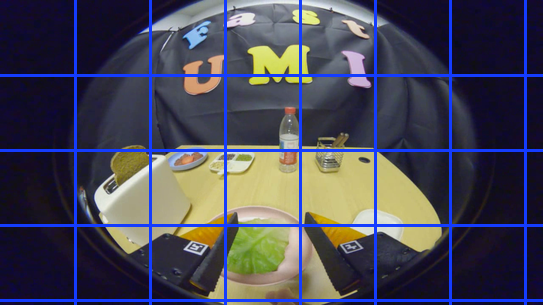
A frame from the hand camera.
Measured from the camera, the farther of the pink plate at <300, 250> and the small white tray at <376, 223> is the small white tray.
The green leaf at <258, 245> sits 19 cm from the camera.
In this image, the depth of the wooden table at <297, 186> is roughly 39 cm.
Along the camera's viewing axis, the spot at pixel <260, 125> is 77 cm out.
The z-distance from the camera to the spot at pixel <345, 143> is 80 cm.
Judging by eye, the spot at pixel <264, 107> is 72 cm from the camera.
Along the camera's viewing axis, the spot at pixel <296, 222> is 23 cm out.
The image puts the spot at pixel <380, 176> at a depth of 39 cm.
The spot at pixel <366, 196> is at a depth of 32 cm.
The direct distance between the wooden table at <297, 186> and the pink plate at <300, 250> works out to 23 cm.
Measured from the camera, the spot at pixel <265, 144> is 82 cm away.
